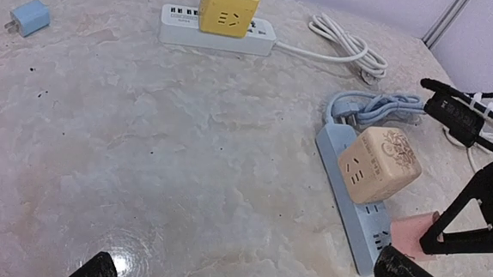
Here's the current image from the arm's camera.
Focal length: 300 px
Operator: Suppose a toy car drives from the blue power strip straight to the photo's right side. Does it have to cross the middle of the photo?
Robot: No
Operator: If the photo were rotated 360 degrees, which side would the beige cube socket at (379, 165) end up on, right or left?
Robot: Right
